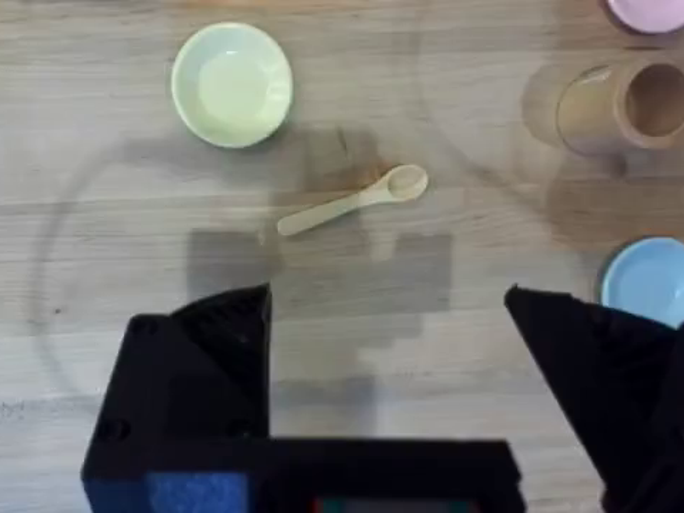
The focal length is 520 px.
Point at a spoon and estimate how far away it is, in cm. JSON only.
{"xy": [399, 187], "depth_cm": 36.7}
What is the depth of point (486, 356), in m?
0.391
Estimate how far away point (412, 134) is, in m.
0.367
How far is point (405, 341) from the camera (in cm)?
38.5
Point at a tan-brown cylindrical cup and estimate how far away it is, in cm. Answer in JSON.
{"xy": [659, 87], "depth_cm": 33.4}
